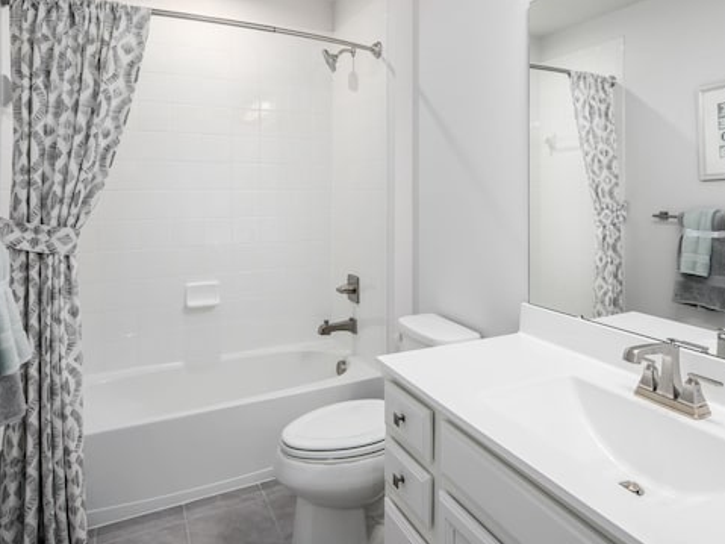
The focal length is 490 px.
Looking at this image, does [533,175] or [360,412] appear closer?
[533,175]

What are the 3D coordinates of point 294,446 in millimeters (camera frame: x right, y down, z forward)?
(-225, 591, 1713)

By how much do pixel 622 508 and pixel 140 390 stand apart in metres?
2.59

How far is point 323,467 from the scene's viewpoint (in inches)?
65.4

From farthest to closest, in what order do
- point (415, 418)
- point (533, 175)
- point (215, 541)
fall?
point (215, 541), point (533, 175), point (415, 418)

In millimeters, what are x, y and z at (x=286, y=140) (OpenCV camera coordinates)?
(-448, -800, 3011)

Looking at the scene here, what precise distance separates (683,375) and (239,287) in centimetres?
241

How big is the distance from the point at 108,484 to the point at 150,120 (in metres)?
1.78

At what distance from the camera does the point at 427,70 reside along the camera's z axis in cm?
221

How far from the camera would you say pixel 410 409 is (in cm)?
122

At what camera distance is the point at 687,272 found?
3.72 feet

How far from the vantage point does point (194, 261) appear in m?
2.88

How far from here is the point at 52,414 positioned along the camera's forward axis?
1875mm

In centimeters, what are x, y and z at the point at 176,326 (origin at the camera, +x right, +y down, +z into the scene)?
(-103, 30, 287)

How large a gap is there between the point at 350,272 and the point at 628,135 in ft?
6.18

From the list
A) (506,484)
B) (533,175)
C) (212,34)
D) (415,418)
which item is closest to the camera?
(506,484)

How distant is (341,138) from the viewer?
2.99 metres

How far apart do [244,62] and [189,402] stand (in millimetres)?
1941

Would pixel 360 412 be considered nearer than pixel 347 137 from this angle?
Yes

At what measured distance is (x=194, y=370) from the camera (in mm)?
2890

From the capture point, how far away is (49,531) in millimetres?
1874

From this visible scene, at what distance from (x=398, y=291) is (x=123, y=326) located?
1.50 metres
